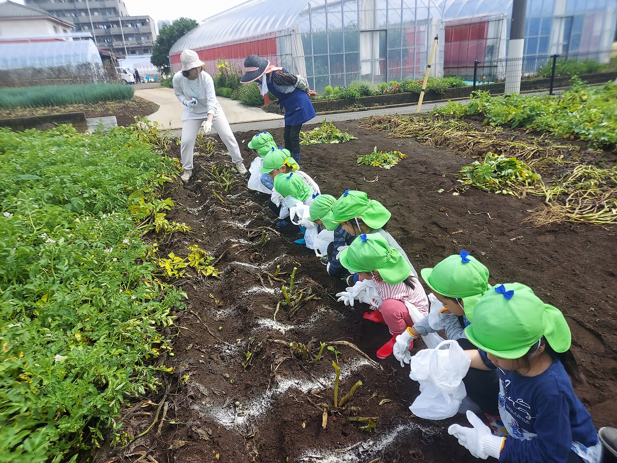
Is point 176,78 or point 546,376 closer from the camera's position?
point 546,376

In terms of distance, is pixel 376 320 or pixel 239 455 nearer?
pixel 239 455

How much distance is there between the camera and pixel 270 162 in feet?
13.1

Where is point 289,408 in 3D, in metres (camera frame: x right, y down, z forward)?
(-0.10, 0.91, 2.06)

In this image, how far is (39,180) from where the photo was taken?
397 cm

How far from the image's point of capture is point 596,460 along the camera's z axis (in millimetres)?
1489

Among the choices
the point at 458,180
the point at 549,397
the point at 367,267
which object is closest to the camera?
the point at 549,397

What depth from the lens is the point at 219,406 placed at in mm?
2145

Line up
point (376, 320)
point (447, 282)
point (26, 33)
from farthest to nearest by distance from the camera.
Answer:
point (26, 33)
point (376, 320)
point (447, 282)

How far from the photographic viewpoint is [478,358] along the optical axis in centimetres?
177

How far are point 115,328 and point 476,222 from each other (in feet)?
10.5

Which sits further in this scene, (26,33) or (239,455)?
(26,33)

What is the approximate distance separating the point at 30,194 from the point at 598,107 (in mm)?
7482

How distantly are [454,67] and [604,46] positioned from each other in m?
5.30

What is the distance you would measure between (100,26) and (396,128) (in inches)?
2756

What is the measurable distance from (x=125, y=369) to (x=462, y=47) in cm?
1677

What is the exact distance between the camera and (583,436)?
4.83ft

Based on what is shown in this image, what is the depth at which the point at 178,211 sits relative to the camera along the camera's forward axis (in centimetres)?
446

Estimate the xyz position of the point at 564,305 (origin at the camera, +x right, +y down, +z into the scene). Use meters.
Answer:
(1.71, 0.49, 2.67)

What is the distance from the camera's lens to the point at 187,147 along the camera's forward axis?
5.56 meters

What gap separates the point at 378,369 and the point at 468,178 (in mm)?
3271

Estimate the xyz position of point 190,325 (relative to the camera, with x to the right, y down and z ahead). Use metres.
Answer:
(-0.81, 0.64, 2.72)

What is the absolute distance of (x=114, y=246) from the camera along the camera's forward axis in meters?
3.05
